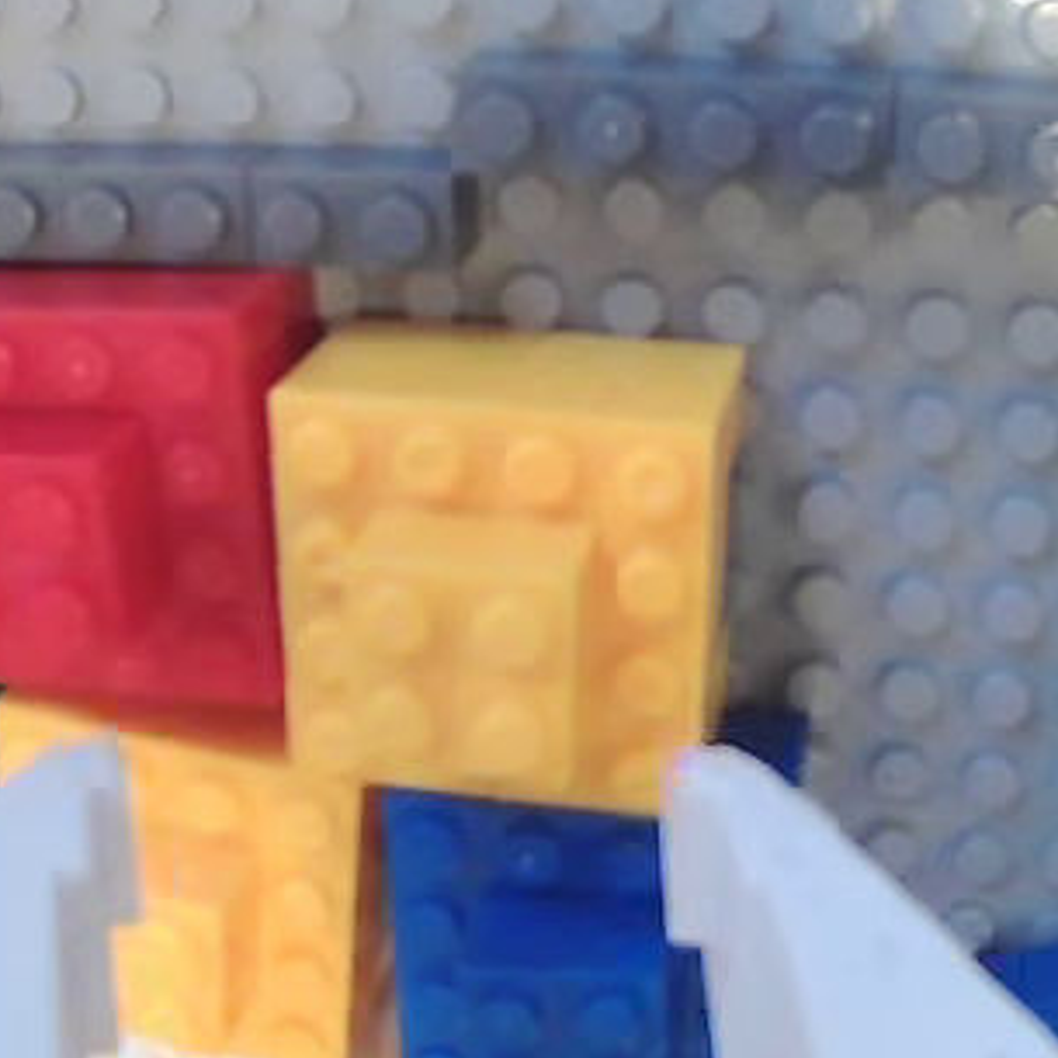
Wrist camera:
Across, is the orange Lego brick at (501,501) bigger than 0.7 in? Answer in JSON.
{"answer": true}
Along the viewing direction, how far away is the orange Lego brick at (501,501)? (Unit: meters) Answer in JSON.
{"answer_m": 0.138}
